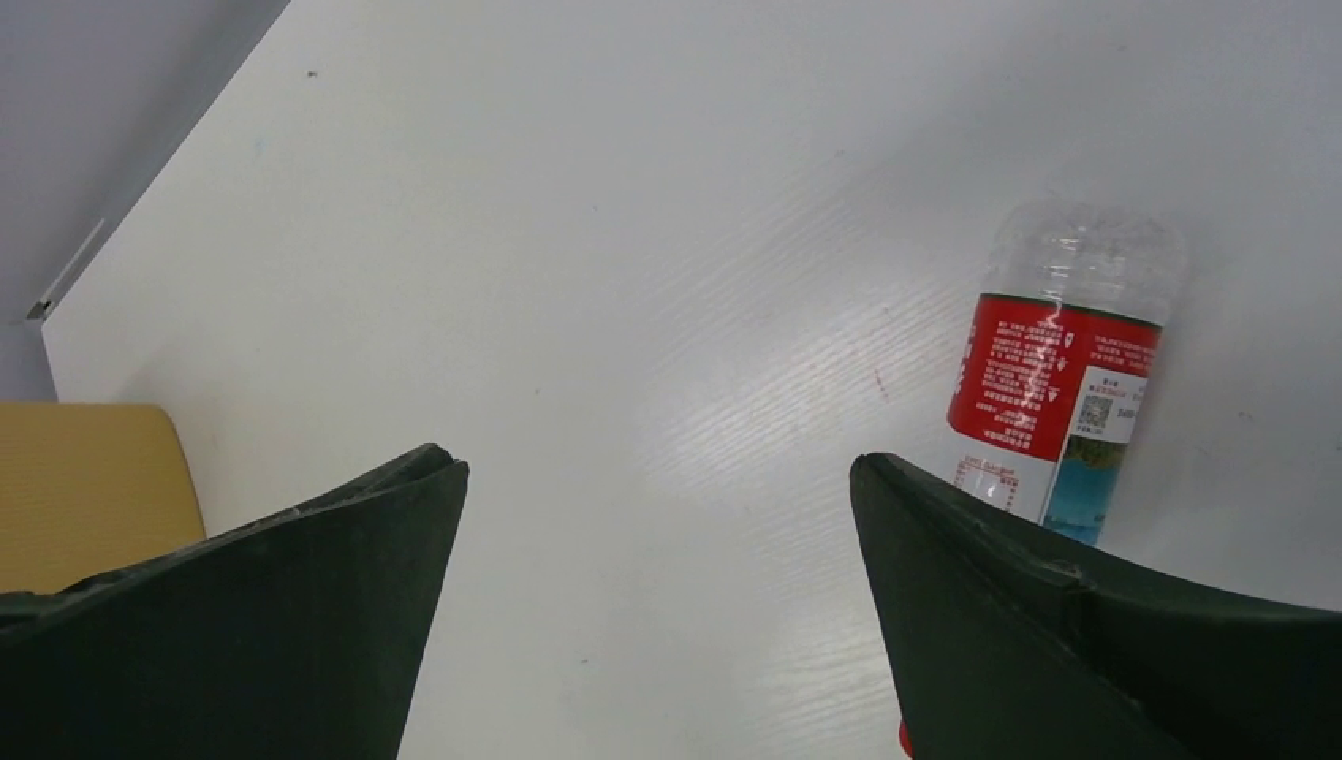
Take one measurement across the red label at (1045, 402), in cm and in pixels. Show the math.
Real span ≈ 5.3 cm
Endpoints: (1031, 455), (1072, 307)
Span in the image = √((1072 - 1031)² + (455 - 307)²) = 154 px
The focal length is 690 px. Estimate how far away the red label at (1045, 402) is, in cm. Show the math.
Distance from the camera = focal length × real span / span in the image = 690 × 5.3 / 154 = 23.7 cm
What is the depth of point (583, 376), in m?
0.405
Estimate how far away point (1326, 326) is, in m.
0.246
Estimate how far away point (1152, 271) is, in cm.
22.8
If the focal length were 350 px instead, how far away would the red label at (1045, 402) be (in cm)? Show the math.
Distance from the camera = focal length × real span / span in the image = 350 × 5.3 / 154 = 12.0 cm
